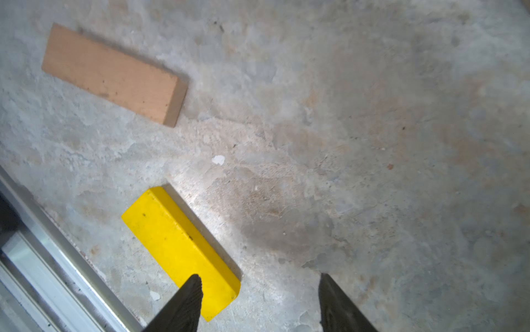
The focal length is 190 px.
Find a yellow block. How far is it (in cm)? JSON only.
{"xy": [155, 219], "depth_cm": 12.4}
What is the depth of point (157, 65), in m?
0.134
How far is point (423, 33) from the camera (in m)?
0.120
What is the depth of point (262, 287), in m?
0.139
